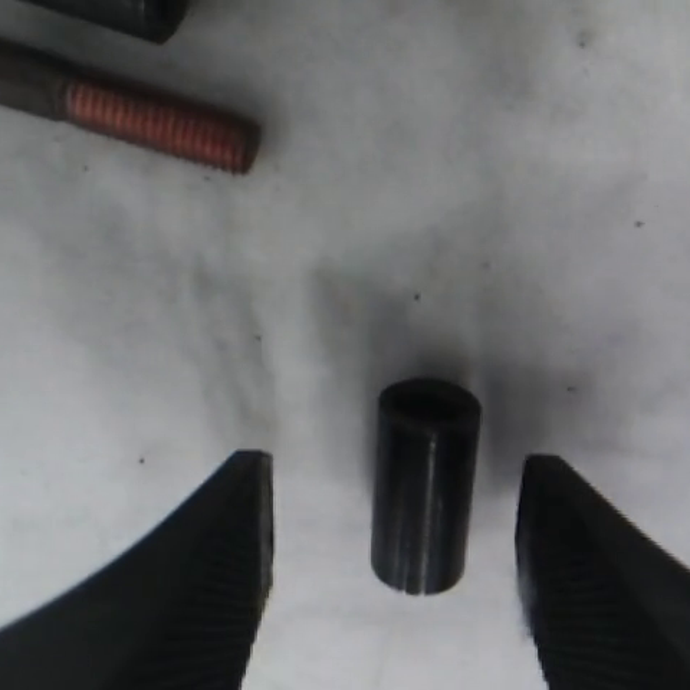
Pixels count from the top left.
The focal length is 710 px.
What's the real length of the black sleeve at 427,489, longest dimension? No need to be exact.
Approximately 4 cm.
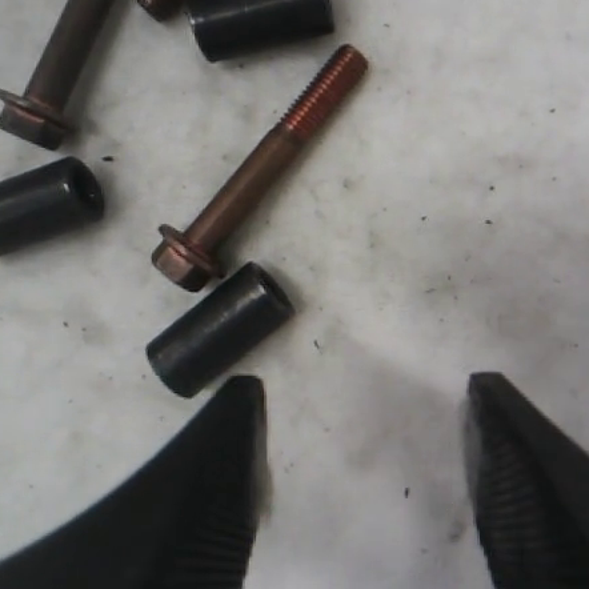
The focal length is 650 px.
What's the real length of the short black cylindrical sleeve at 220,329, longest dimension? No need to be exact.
Approximately 4 cm.
